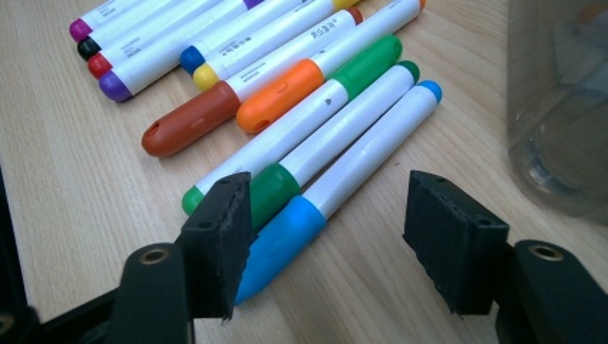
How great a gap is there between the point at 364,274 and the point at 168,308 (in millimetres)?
88

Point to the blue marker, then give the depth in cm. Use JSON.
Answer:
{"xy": [344, 187], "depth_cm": 12.9}

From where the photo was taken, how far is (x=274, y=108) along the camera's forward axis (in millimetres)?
143

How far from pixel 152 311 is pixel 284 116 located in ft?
0.34

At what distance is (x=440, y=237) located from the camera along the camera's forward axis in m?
0.08

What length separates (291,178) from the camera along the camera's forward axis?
0.416 ft

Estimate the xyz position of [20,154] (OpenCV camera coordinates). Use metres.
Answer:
(-0.135, -0.009, 0.147)

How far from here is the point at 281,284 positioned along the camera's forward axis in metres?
0.12

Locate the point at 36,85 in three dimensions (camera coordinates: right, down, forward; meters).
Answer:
(-0.143, -0.047, 0.166)

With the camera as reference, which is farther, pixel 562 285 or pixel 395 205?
pixel 395 205

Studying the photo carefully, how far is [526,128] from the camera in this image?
154mm

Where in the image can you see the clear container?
(559, 108)

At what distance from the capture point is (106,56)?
0.16 metres

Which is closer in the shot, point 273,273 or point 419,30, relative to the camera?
point 273,273

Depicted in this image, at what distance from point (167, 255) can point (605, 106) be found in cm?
21.3

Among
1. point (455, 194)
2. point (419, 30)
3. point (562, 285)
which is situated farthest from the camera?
point (419, 30)

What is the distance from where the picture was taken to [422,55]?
17.6 centimetres

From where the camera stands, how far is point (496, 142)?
5.95 inches

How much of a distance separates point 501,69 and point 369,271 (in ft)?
0.45
